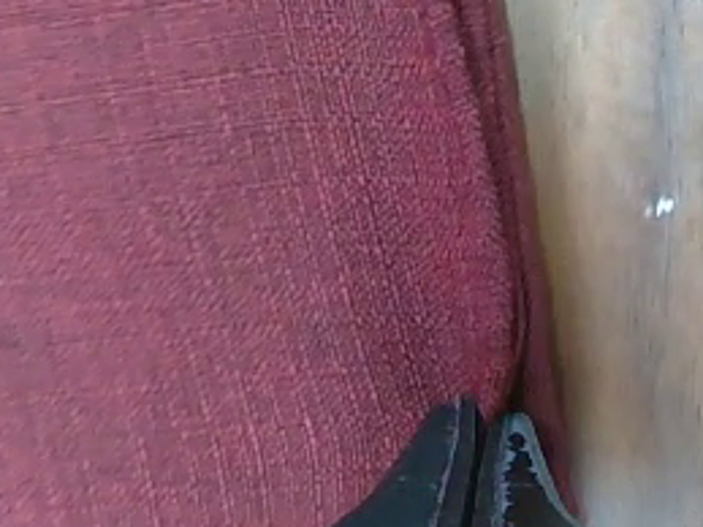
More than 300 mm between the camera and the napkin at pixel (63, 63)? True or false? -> False
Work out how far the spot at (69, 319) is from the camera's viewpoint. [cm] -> Looks like 16.4 cm.
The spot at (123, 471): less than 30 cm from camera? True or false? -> True
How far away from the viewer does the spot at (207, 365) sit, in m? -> Somewhere near 0.160 m.
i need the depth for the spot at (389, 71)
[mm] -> Depth: 142 mm.
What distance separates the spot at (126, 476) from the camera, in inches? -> 6.7 in or so.
